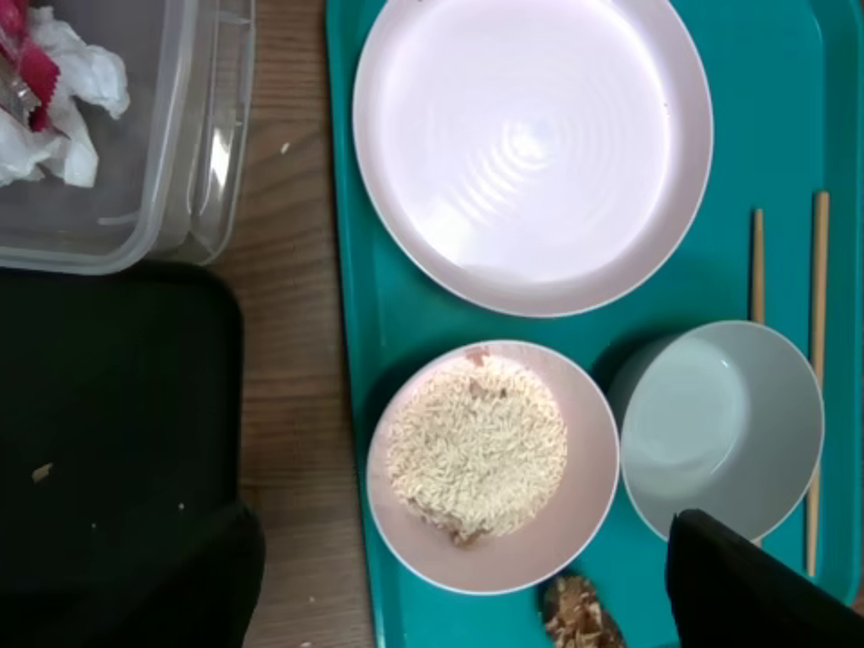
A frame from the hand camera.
What is the depth gap between the gripper fingertips and the red-and-white wrapper at (38, 76), along the approach direction only? A rough figure will do.
Answer: 14 cm
How far forward must the end effector still travel before its fingertips draw level with the rice bowl at (494, 467)? A rough figure will do.
Answer: 17 cm
Looking at the gripper, is the red-and-white wrapper at (38, 76) off to its left or its right?
Answer: left
